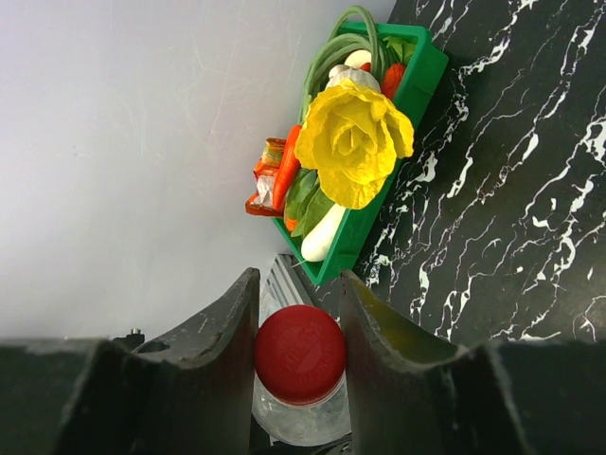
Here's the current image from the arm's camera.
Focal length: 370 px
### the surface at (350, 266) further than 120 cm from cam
no

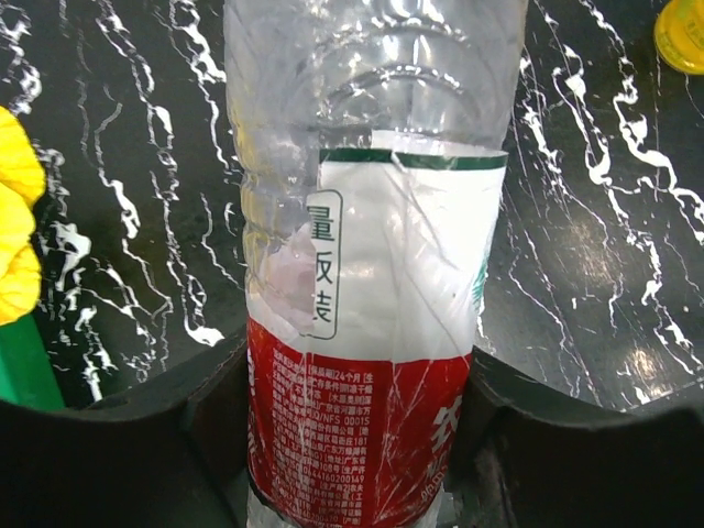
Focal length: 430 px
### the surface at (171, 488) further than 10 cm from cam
no

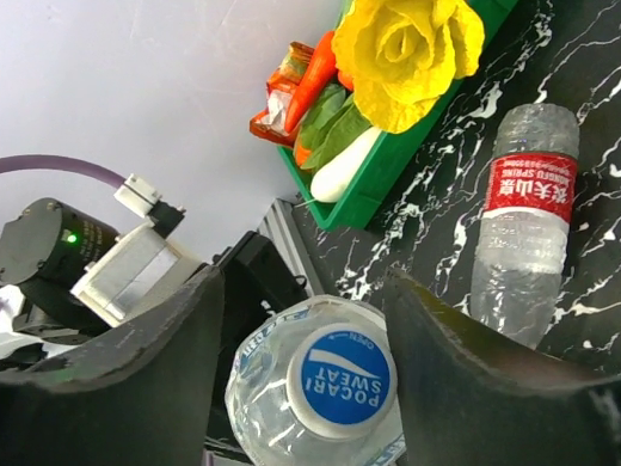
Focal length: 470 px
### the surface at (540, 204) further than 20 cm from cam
yes

